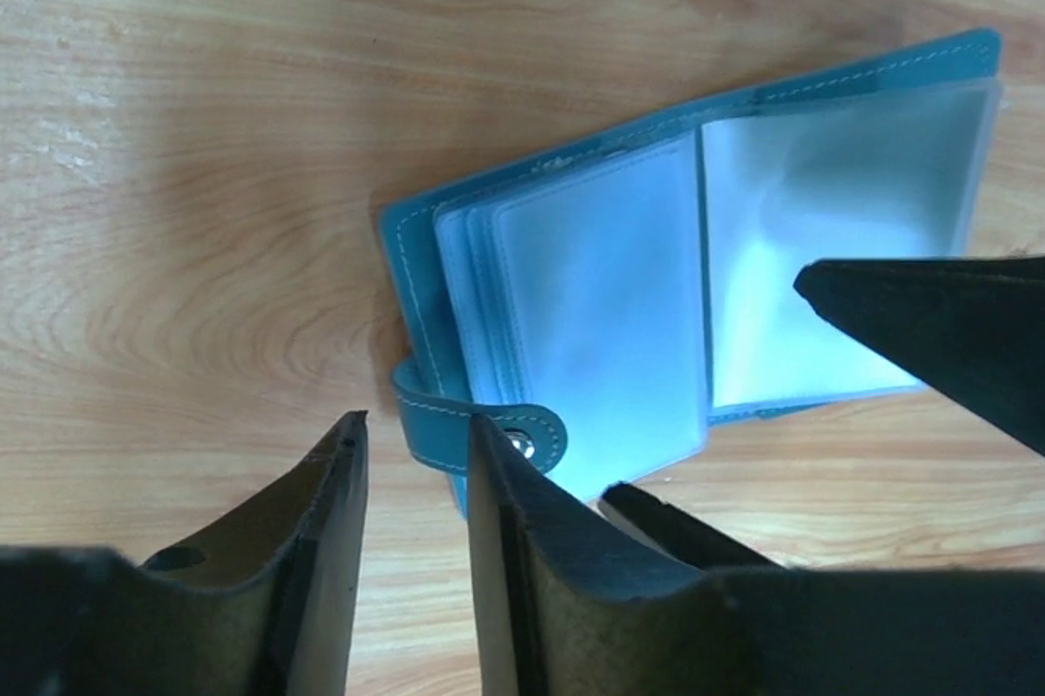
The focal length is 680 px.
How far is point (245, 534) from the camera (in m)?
0.081
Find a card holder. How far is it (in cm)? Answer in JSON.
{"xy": [597, 264], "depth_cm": 16.6}
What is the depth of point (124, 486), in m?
0.170
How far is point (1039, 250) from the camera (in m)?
0.235
